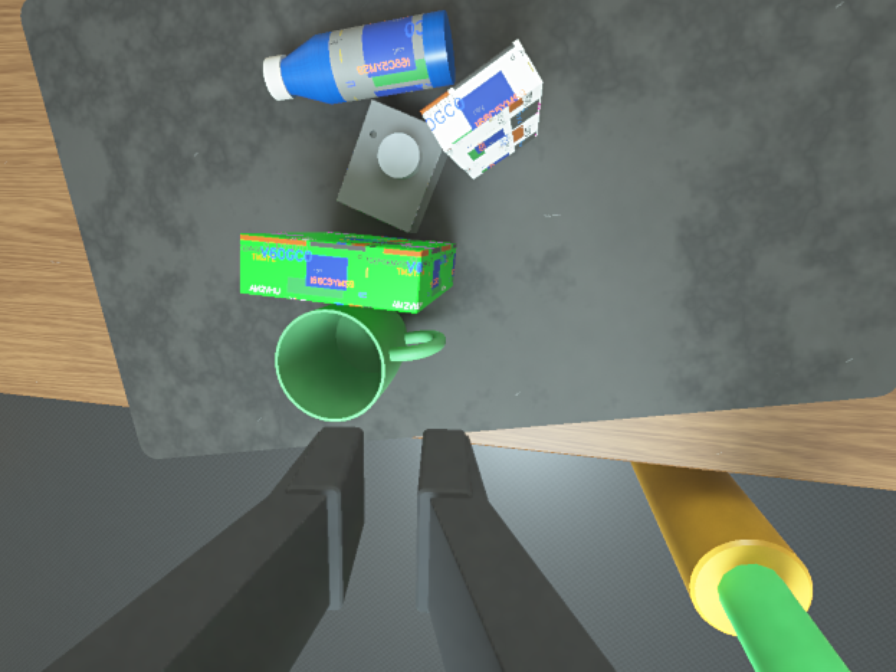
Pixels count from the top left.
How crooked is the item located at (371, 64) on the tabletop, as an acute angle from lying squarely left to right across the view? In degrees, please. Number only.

5

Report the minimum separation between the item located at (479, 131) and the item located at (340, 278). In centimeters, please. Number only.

5.2

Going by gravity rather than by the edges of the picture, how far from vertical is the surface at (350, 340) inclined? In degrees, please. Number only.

90

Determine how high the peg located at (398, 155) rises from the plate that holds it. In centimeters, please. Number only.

1.1

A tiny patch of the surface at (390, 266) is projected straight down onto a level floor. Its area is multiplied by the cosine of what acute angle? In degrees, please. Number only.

0

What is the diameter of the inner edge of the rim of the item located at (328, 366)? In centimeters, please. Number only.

7.6

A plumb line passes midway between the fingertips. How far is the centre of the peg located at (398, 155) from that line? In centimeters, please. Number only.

12.7

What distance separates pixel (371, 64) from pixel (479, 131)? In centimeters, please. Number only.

13.8

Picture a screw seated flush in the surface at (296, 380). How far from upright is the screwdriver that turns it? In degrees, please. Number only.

89

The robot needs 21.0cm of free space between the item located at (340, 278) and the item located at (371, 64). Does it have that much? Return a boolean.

False

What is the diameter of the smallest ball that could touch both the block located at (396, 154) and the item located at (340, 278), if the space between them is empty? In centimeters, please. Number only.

0.5

